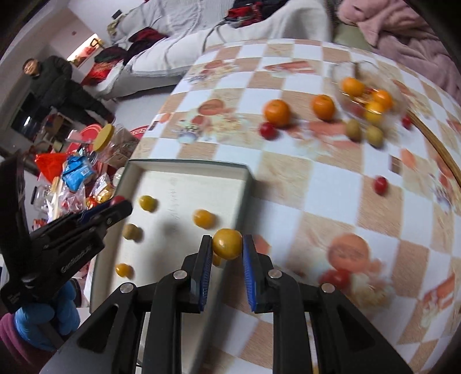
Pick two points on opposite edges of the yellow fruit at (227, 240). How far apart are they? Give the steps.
Physical size ≈ 2.0 cm
Edge pixels: (227, 228), (227, 259)
Size in the image = 259 − 228 = 31 px
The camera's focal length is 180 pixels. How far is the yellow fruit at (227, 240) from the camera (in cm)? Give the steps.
Depth = focal length × physical size / size in the image = 180 × 2.0 / 31 = 11.6 cm
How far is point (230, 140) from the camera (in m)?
0.24
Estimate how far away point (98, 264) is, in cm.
22.4
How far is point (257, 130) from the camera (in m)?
0.23
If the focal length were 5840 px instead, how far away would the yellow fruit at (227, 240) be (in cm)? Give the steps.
Depth = focal length × physical size / size in the image = 5840 × 2.0 / 31 = 376.8 cm
